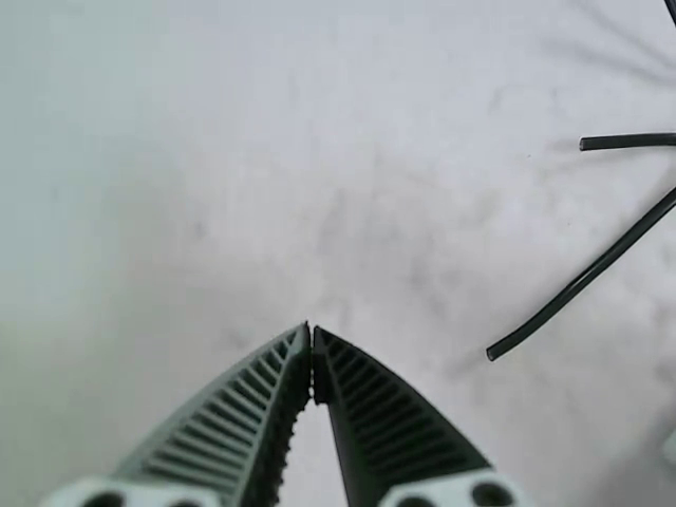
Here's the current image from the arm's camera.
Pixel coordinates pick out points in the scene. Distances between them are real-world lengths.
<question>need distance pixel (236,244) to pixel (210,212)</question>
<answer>1.7 centimetres</answer>
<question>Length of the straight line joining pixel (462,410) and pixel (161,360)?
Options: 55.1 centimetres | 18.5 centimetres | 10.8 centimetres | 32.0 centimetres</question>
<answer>10.8 centimetres</answer>
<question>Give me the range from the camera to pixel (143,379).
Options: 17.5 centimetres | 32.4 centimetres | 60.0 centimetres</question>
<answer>17.5 centimetres</answer>
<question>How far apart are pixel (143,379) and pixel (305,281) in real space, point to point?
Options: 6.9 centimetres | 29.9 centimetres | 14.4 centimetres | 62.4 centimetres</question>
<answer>6.9 centimetres</answer>
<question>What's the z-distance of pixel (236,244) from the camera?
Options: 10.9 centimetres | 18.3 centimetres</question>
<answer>18.3 centimetres</answer>
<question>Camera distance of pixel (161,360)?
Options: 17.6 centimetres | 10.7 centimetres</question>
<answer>17.6 centimetres</answer>
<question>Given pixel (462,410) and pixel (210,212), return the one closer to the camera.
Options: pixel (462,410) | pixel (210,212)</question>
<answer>pixel (462,410)</answer>
